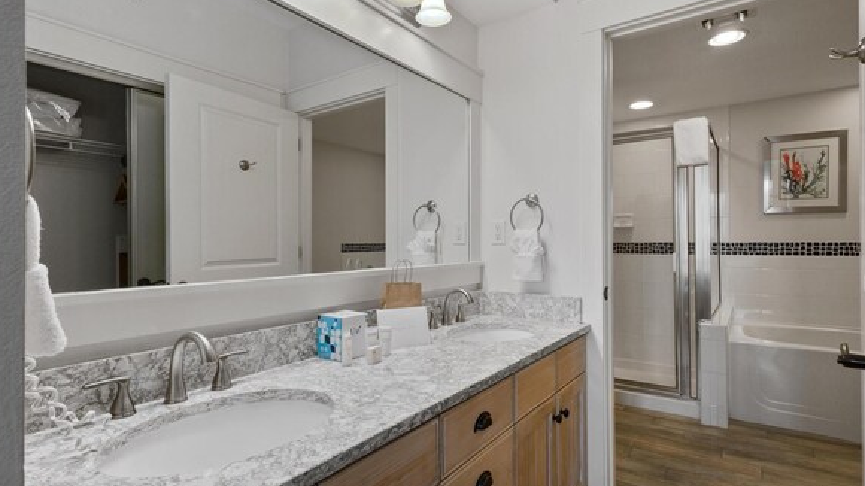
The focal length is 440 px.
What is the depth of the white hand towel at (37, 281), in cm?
56.0
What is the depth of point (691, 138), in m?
2.875
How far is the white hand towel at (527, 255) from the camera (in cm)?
200.4
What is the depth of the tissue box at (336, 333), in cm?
133.2
